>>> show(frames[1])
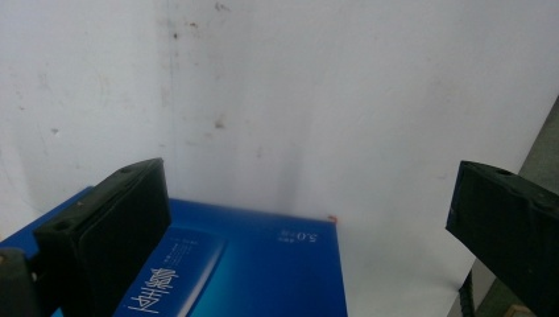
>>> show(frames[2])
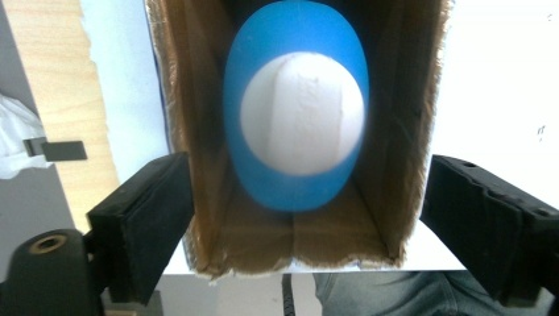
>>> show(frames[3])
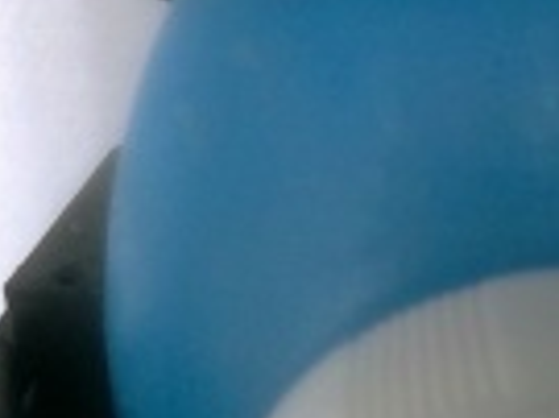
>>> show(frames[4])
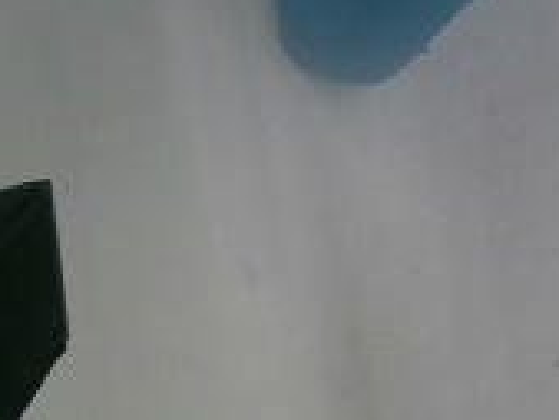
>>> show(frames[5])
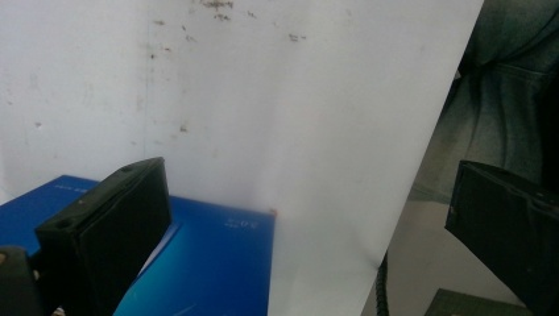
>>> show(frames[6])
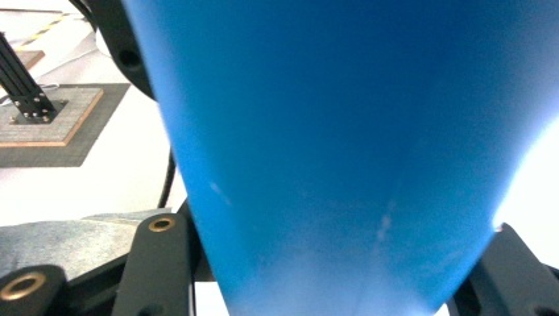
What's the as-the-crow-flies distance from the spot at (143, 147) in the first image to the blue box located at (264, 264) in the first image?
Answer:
6.0 inches.
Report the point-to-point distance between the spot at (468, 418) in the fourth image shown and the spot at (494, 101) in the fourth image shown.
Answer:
4.1 inches.
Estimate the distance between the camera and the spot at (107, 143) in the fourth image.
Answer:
9.2 inches.
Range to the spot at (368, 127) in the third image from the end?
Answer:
9.1 inches.
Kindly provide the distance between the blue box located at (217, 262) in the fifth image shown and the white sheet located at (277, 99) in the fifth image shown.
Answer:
6.4 inches.
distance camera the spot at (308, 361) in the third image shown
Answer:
3.1 inches.
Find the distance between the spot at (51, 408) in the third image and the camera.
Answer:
3.8 inches.
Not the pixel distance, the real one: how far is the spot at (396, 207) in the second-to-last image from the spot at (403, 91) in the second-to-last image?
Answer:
5.1 inches.
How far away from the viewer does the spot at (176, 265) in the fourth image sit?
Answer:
9.3 inches.
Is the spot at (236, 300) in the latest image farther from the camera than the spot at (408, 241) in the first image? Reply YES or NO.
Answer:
NO.
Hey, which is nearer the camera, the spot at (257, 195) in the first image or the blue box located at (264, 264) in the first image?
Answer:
The blue box located at (264, 264) in the first image.
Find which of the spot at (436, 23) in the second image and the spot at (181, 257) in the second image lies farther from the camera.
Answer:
The spot at (181, 257) in the second image.
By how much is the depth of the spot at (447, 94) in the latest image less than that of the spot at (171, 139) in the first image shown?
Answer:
8.5 inches.
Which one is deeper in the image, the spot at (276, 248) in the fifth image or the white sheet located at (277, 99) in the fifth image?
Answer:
The spot at (276, 248) in the fifth image.
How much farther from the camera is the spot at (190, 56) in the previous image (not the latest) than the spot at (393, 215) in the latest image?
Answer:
8.9 inches.
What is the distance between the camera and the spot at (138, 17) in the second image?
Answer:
9.9 inches.
